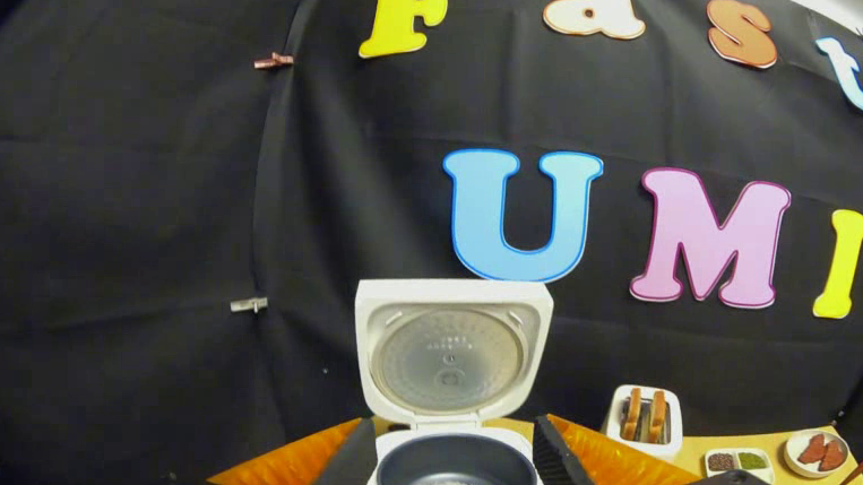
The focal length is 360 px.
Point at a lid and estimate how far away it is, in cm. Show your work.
Location: (450, 332)
Edges: (359, 352), (541, 352)
Span in pixels = 541 - 359 = 182 px
Actual span: about 23.9 cm
Distance from the camera = focal length * actual span / span in pixels = 360 * 23.9 / 182 = 47.3 cm
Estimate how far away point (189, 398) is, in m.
0.640
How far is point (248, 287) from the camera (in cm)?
81.1
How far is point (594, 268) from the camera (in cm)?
67.5
